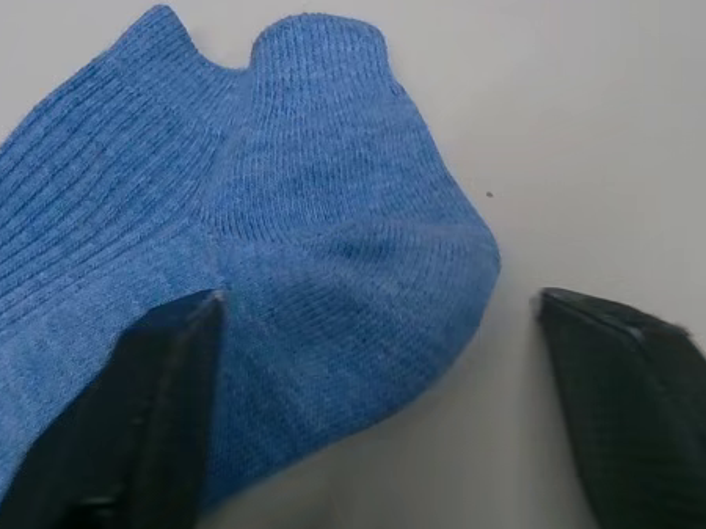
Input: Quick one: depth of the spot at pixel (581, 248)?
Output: 12 cm
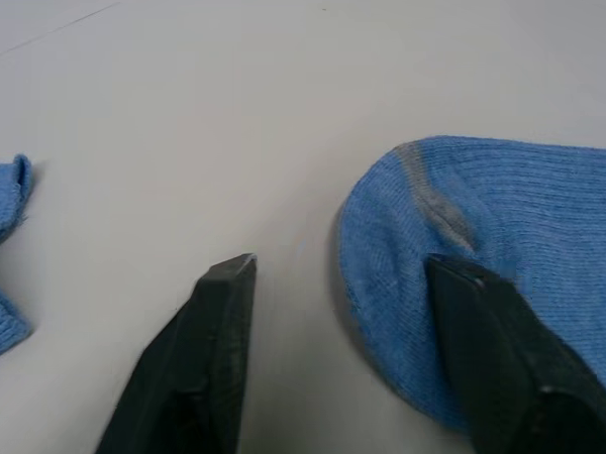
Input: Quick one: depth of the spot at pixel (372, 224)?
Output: 10 cm
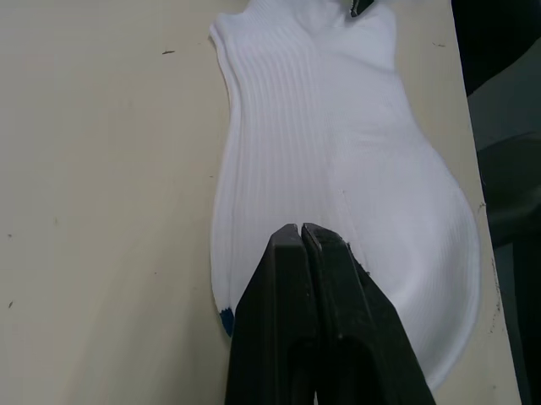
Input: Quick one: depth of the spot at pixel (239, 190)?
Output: 14 cm
